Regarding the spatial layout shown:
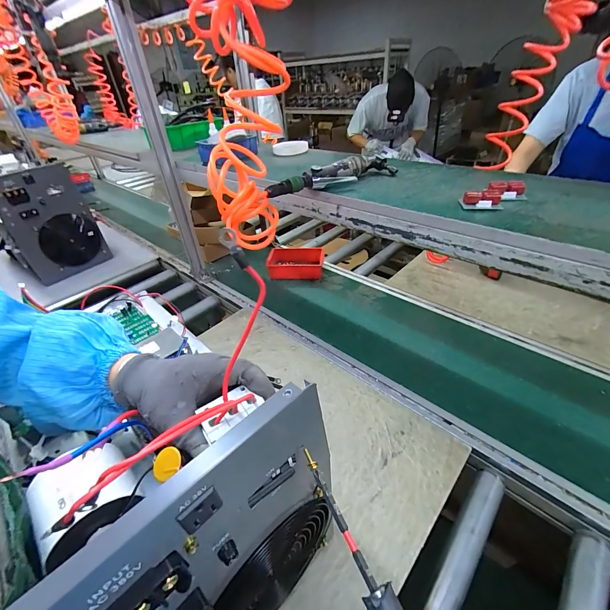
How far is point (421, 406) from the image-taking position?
65.8 cm

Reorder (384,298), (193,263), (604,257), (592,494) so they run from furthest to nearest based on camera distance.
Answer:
(193,263), (384,298), (592,494), (604,257)

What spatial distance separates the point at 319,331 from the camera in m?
0.87

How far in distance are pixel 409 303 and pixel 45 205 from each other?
121.8 cm

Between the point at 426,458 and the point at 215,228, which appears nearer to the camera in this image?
the point at 426,458

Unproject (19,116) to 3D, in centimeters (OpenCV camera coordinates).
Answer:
(-158.9, -104.7, 172.4)

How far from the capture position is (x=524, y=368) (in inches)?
27.96

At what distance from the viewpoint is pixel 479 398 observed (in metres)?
0.66

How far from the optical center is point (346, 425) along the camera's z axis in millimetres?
635

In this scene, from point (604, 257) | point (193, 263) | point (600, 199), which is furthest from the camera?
point (193, 263)

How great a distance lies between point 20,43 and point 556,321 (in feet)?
6.11

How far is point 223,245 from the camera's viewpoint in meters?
1.13

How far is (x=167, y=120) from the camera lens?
952 millimetres

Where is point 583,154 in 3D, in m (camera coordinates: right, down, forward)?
(0.876, -0.472, 0.974)

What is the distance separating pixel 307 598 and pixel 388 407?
34.6 cm

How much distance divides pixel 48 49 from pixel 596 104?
1.60 m

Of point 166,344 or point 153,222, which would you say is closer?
point 166,344

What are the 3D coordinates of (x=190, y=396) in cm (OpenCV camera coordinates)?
(-10.3, 8.2, 27.8)

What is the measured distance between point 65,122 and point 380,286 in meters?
1.27

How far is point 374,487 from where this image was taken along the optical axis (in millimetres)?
541

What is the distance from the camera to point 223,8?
39.1 centimetres

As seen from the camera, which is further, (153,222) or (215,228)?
(153,222)

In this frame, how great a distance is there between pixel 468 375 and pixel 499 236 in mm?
400
